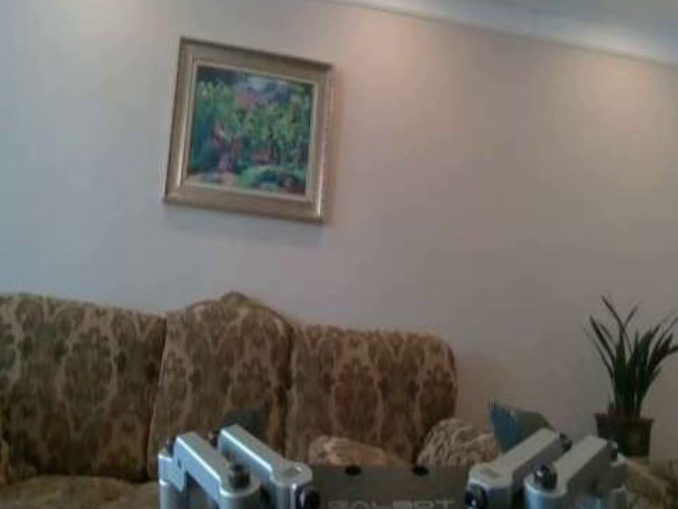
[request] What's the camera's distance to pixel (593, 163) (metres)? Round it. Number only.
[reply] 2.6
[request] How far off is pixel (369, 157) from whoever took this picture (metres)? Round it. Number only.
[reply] 2.4
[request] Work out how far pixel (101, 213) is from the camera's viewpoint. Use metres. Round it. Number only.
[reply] 2.2
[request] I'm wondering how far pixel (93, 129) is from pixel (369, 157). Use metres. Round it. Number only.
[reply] 1.4
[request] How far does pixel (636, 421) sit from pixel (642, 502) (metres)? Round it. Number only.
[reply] 1.1
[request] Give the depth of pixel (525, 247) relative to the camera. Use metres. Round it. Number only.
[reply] 2.5
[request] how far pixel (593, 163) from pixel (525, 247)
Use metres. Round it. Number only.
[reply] 0.6
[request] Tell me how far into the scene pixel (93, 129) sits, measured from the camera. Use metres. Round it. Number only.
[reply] 2.3
